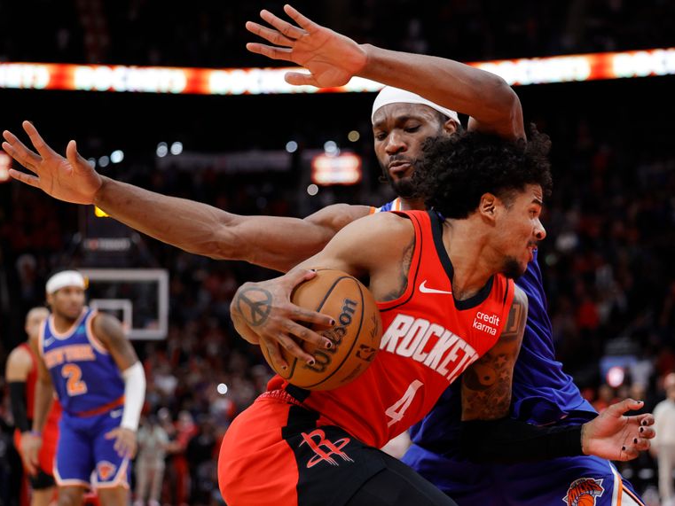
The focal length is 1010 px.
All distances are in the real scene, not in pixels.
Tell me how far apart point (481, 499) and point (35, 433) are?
196 inches

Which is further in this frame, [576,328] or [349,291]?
[576,328]

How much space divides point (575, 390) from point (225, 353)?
1379 cm

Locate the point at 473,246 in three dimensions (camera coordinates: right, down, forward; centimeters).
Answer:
(44, -2, 328)

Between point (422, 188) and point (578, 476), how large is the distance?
129 centimetres

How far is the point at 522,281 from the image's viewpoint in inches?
161

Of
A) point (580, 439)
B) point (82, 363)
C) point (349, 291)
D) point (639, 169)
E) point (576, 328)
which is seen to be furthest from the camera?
point (639, 169)

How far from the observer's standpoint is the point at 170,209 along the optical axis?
3.54 m

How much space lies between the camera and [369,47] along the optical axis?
10.4ft

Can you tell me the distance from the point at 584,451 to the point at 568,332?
43.9 ft

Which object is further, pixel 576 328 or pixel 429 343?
pixel 576 328

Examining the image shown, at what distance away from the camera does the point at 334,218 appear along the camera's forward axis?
13.1ft

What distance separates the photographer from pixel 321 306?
2899 mm

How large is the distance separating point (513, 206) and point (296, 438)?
104cm

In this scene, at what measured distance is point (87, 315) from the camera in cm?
776

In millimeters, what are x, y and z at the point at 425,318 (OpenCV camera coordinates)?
(273, 204, 3129)

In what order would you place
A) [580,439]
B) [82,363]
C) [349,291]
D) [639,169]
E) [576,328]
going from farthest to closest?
1. [639,169]
2. [576,328]
3. [82,363]
4. [580,439]
5. [349,291]

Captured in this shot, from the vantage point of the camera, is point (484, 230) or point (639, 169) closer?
point (484, 230)

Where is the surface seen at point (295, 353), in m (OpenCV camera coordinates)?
(-0.12, 0.29, 2.88)

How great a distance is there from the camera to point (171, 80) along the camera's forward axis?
19911 millimetres

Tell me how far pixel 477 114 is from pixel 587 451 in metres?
1.25

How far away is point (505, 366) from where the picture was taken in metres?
3.62

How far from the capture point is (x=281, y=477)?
3002mm
